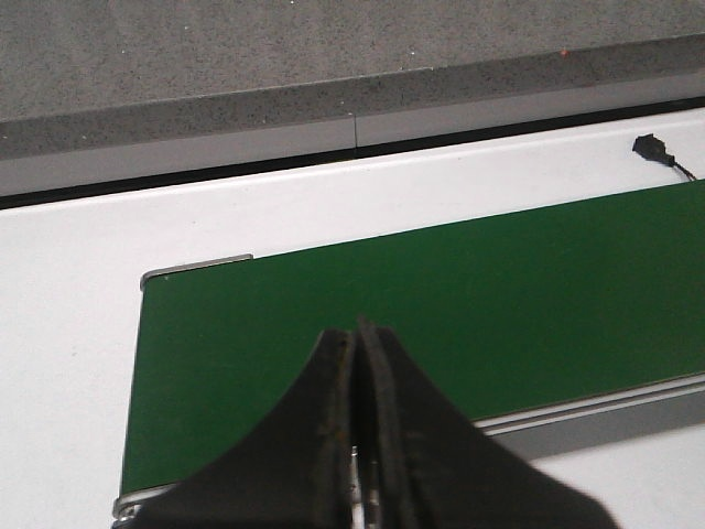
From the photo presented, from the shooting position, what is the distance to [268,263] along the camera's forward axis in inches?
15.03

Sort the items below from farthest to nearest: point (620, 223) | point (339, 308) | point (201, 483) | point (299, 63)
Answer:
point (299, 63), point (620, 223), point (339, 308), point (201, 483)

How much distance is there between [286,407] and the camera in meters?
0.081

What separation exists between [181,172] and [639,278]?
0.429 metres

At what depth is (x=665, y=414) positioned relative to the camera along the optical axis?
354mm

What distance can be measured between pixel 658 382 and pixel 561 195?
24.1cm

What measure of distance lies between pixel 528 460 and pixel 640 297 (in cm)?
12.4

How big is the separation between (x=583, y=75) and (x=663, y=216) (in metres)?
0.209

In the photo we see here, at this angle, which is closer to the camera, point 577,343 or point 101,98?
point 577,343

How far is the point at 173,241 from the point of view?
49.9 cm

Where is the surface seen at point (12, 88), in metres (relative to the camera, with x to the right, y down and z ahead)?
(-0.328, -0.146, 0.524)

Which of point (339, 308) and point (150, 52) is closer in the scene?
point (339, 308)

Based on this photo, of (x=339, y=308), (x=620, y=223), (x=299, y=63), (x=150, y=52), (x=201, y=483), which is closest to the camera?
(x=201, y=483)

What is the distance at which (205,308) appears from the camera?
0.359 m

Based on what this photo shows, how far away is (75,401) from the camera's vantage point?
1.284ft

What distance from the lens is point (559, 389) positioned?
0.991 ft

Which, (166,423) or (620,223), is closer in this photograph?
(166,423)

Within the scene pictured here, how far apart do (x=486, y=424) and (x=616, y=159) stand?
1.177 feet

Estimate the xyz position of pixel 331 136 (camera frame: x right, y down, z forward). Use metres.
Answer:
(-0.023, -0.106, 0.551)

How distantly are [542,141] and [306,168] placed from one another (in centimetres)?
24.8

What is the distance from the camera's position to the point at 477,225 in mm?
395

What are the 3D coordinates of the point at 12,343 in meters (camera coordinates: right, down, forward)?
(-0.269, 0.082, 0.431)

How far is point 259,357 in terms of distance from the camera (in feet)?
1.084
